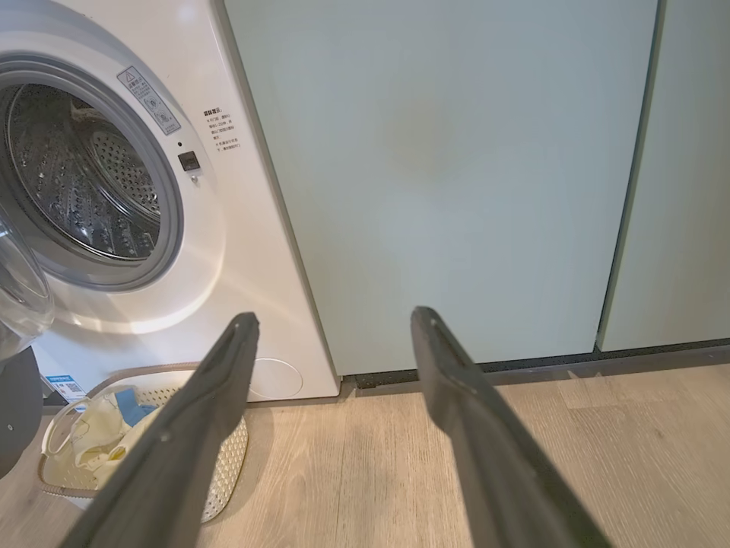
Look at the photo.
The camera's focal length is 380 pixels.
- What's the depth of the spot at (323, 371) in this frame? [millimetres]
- about 647 millimeters
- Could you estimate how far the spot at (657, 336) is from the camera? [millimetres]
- about 597 millimeters
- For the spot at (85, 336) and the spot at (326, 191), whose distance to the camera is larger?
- the spot at (85, 336)
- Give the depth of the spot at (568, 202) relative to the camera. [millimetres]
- about 472 millimeters
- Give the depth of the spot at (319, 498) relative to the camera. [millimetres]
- about 556 millimeters
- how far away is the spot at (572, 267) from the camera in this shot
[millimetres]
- about 525 millimeters
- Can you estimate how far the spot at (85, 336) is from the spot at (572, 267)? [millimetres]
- about 790 millimeters
